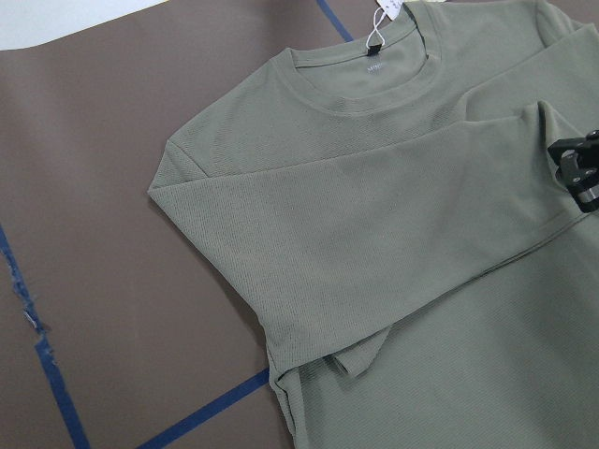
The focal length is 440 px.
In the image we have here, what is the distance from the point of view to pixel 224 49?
468mm

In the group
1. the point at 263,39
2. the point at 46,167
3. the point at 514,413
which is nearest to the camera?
the point at 514,413

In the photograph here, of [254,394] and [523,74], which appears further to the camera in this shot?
[523,74]

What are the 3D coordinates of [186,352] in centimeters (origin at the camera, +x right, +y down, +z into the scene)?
(-9.1, 10.0, 34.9)

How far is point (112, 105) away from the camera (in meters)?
0.428

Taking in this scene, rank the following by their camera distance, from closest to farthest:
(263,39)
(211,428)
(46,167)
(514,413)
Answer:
(211,428), (514,413), (46,167), (263,39)

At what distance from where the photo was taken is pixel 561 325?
1.267 ft

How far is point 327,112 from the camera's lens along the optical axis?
44.9 cm

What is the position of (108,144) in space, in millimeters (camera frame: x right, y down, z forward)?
(-182, -78, 412)

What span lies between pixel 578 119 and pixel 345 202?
0.950ft

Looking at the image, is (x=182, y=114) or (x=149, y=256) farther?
(x=182, y=114)

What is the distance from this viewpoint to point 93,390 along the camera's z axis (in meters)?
0.333

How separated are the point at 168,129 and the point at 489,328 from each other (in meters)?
0.349

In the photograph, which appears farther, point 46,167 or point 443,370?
point 46,167

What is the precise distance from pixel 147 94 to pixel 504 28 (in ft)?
1.380

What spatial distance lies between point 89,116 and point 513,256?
425mm

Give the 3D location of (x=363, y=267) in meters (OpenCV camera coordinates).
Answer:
(0.057, 0.037, 0.389)

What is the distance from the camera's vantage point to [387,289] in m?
0.382

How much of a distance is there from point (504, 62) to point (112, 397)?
52.5 cm

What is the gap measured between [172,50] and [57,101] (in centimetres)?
12.6

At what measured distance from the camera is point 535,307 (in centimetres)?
39.1

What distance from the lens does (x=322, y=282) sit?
1.246 ft

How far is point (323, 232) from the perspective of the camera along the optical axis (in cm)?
39.9
